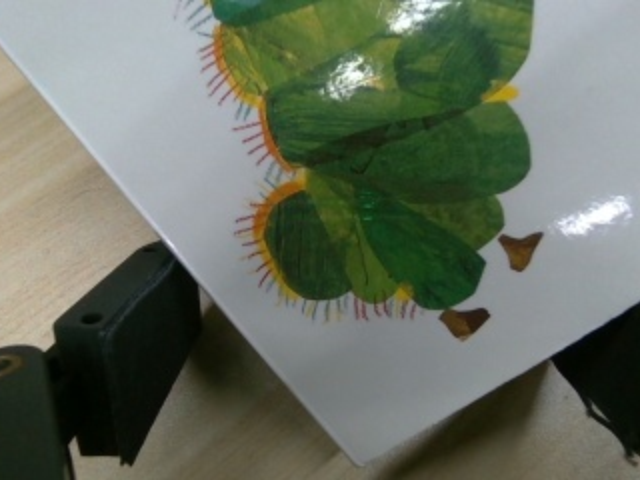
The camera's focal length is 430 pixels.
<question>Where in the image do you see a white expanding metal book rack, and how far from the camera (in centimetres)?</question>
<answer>I can't see the white expanding metal book rack here.</answer>
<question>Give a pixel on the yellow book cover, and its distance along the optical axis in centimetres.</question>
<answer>I can't tell, because I don't see any yellow book cover.</answer>
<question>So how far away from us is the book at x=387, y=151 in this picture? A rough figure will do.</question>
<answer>About 6 cm from the camera.</answer>
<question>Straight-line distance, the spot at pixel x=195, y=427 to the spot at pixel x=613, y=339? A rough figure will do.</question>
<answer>Best guess: 8 cm.</answer>
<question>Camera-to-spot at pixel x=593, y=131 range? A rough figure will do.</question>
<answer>6 cm.</answer>
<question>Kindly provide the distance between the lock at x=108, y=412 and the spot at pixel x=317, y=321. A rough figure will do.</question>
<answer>I don't see the lock anywhere in the frame.</answer>
